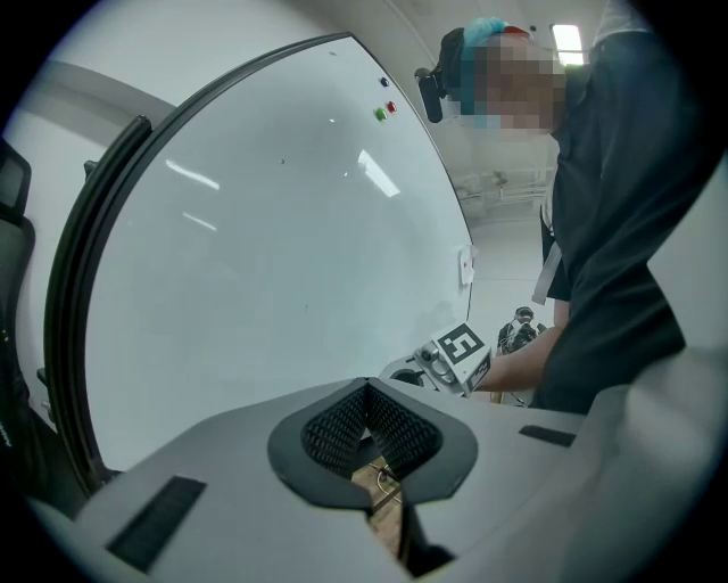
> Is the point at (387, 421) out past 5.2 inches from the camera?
Nope
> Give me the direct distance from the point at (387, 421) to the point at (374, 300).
About 7.9 inches
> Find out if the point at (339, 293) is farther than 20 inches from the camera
Nope
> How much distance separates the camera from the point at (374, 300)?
About 10.7 inches
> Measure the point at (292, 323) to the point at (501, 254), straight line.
About 113.8 inches
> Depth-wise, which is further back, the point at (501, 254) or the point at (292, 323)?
The point at (501, 254)
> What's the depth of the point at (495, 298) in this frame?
About 78.8 inches
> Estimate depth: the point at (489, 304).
About 79.9 inches
